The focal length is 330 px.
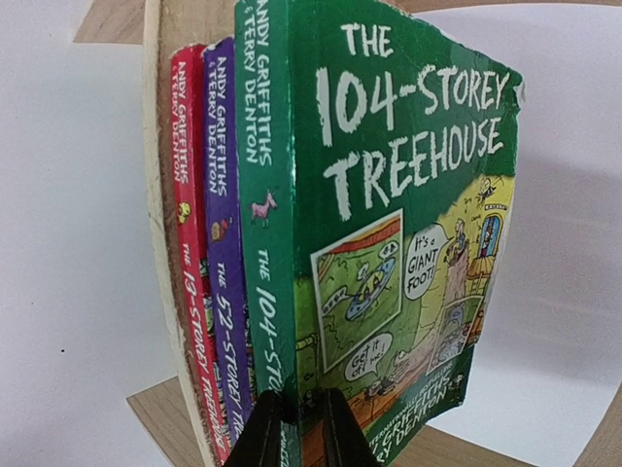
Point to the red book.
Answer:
(190, 244)

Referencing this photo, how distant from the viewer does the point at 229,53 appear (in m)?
0.082

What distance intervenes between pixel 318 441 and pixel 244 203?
82 mm

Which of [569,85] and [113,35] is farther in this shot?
[569,85]

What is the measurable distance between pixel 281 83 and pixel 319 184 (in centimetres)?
2.5

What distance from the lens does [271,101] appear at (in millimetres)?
71

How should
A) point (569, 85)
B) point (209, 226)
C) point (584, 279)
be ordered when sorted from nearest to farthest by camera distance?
point (209, 226) < point (569, 85) < point (584, 279)

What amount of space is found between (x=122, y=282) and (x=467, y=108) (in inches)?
12.77

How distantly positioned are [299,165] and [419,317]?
9.0 cm

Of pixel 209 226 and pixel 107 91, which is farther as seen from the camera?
pixel 107 91

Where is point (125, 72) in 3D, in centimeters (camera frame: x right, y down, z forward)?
(-17.0, -15.4, 26.2)

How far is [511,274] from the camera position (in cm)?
35.2

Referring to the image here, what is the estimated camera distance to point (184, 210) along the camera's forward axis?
0.105 meters

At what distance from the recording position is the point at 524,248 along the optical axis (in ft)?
1.103

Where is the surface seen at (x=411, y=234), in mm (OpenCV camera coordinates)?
(37, 0, 110)

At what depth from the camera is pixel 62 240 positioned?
0.249 meters

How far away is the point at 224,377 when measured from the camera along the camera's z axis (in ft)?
0.375

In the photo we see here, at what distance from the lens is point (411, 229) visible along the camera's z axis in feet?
0.359
